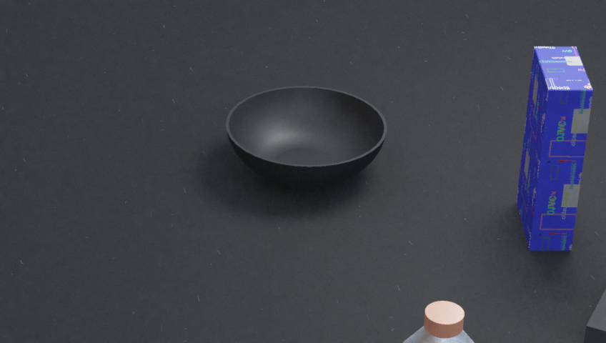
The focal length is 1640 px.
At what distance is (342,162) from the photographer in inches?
63.22

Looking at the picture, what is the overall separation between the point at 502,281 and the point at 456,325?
0.973 feet

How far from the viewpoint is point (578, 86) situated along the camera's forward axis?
1.49m

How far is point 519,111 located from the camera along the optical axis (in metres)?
1.81

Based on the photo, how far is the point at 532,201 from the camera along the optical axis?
1562 mm

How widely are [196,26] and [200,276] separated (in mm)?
518

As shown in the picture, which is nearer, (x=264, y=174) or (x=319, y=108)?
(x=264, y=174)

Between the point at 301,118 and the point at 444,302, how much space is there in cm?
51.3

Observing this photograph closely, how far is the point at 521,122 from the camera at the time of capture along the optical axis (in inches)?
70.33

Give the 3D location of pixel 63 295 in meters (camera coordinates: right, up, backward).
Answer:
(-0.217, -0.113, -1.491)

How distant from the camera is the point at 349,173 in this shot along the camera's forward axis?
1.62 metres

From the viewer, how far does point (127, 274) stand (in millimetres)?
1523

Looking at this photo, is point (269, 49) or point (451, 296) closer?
point (451, 296)

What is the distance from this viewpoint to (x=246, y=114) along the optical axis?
171.0 centimetres

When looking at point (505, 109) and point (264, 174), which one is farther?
point (505, 109)

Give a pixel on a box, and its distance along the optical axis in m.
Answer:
(553, 147), 1.514 m

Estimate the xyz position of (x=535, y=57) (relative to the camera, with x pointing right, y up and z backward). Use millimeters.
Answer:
(219, 108, -1547)

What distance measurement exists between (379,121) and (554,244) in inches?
9.19
